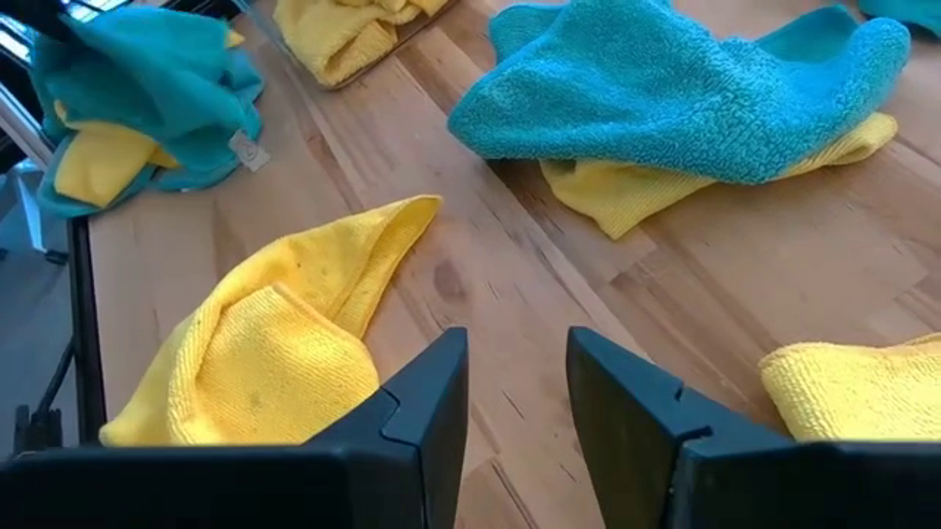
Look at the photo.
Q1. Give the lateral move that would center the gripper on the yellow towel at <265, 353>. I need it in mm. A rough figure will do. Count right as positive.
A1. -127

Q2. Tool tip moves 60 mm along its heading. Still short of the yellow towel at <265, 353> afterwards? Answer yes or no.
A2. Yes.

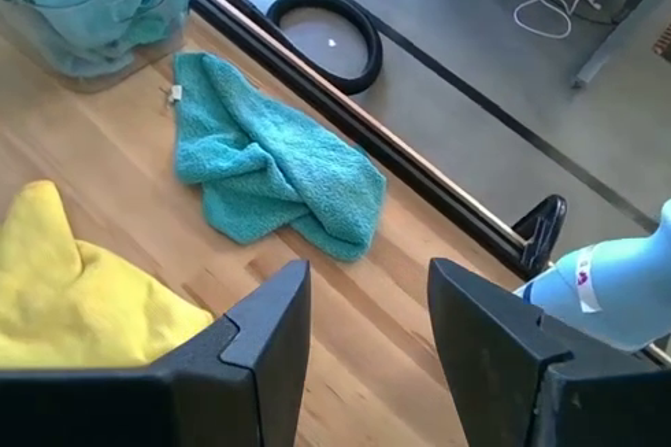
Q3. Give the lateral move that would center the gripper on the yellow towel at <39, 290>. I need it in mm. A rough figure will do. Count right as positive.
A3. -217

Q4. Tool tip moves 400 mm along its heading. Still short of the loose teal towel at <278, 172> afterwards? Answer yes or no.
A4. No.

